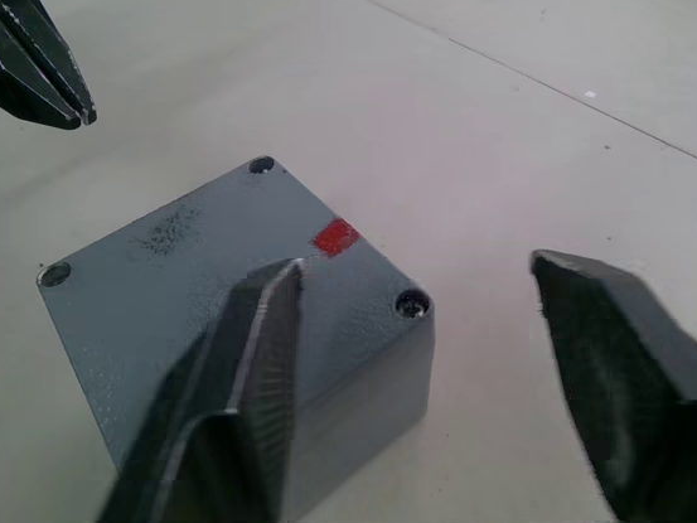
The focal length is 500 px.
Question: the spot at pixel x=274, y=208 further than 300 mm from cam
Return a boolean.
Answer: false

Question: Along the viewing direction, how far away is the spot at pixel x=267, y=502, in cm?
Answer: Depth: 6.9 cm.

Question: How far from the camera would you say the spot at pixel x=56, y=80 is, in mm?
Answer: Its depth is about 130 mm.

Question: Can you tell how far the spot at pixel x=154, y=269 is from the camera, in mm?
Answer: The spot at pixel x=154, y=269 sits about 126 mm away.

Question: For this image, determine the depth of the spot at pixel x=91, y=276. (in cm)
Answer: The depth is 12.7 cm.

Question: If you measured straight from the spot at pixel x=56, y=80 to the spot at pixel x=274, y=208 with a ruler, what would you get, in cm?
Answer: My estimate is 6.6 cm.

